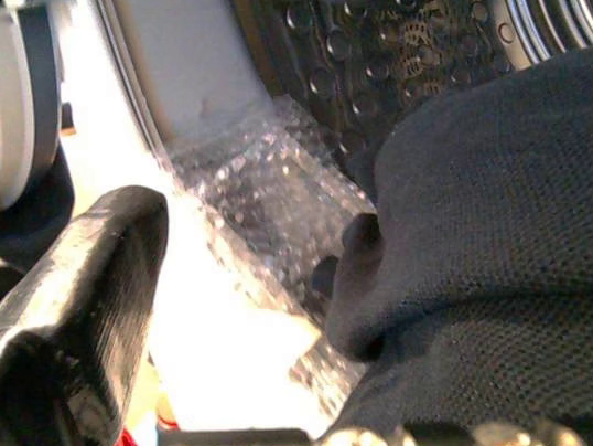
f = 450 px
depth of the spot at (x=486, y=259) Around 65mm
Is the spot at (x=131, y=141) less than 300mm from the camera? Yes
please estimate depth for the spot at (x=516, y=384) Around 62mm
